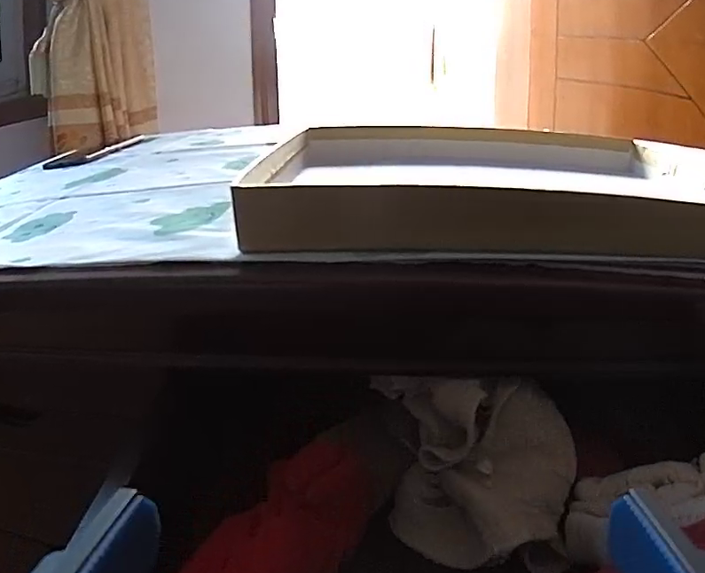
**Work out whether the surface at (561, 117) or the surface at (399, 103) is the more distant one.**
The surface at (399, 103) is the more distant one.

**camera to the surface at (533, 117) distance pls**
I'd say 1.48 m.

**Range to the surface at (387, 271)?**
That's 0.23 m.

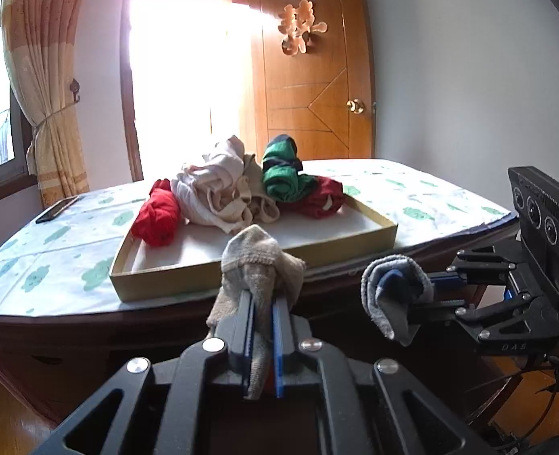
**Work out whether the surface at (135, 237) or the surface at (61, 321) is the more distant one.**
The surface at (135, 237) is the more distant one.

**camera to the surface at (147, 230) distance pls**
I'd say 0.26 m.

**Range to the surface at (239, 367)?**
That's 0.07 m.

